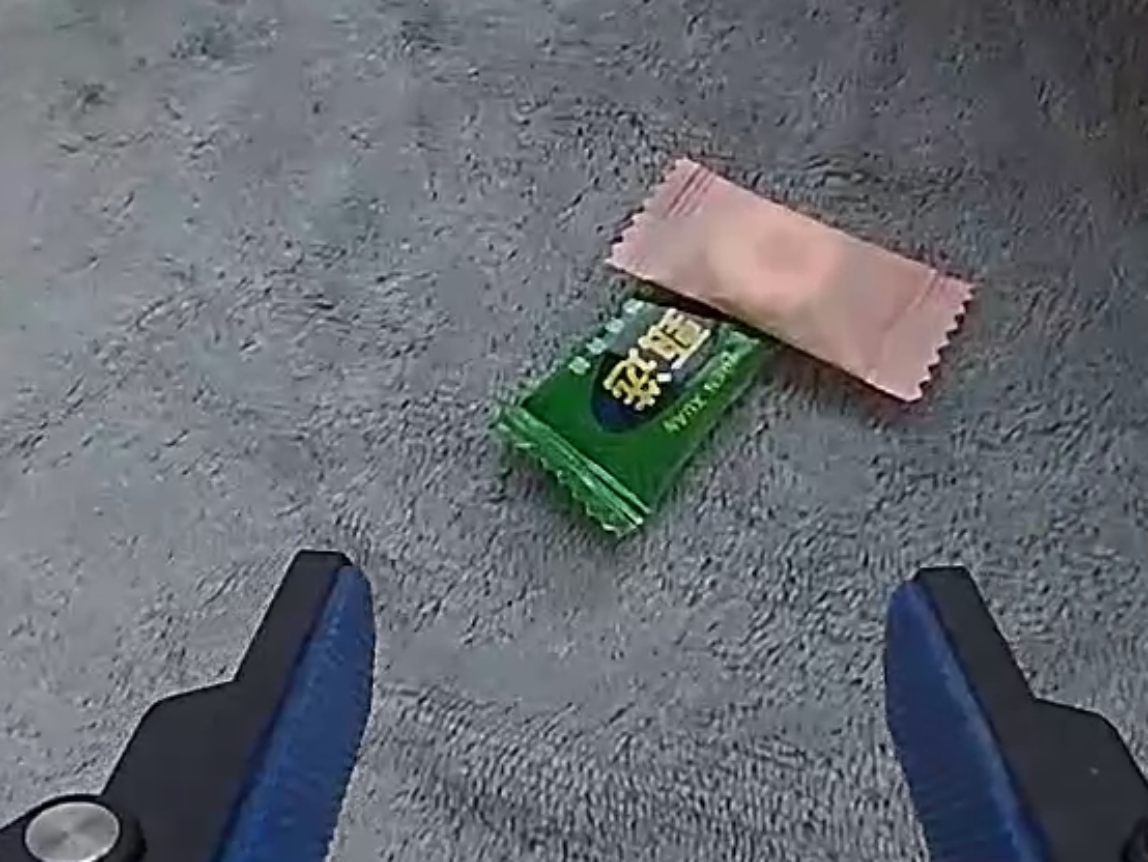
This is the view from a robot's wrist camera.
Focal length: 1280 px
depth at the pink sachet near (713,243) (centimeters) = 18.4
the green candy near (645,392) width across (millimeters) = 31
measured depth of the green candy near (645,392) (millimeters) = 178
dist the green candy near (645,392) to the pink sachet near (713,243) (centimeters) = 2.4
